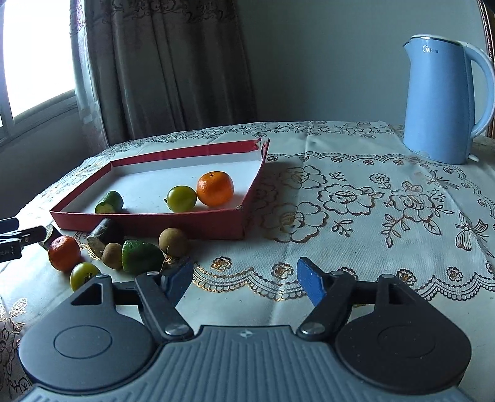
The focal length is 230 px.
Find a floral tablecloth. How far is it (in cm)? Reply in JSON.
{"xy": [356, 200], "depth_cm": 24.0}
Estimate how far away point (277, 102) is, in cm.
116.1
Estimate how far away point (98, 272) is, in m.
0.172
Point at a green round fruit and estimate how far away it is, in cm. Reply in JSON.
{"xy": [181, 198], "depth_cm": 25.4}
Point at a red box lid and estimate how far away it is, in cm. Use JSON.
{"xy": [160, 224], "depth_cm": 21.8}
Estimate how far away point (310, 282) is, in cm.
10.8
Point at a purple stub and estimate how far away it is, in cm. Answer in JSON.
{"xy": [104, 237], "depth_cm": 20.9}
